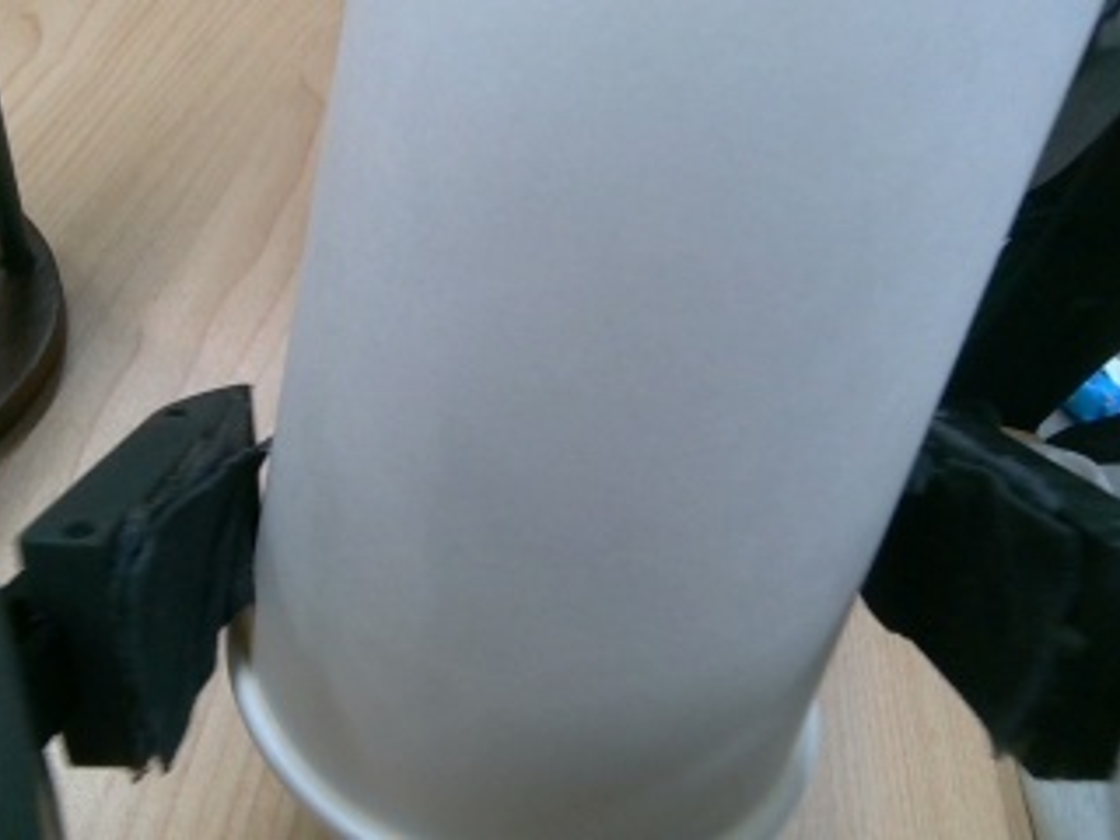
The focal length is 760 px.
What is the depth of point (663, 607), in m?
0.067
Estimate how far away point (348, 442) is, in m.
0.071
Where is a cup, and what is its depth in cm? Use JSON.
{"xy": [607, 383], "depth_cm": 5.9}
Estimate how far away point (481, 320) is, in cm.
6.0
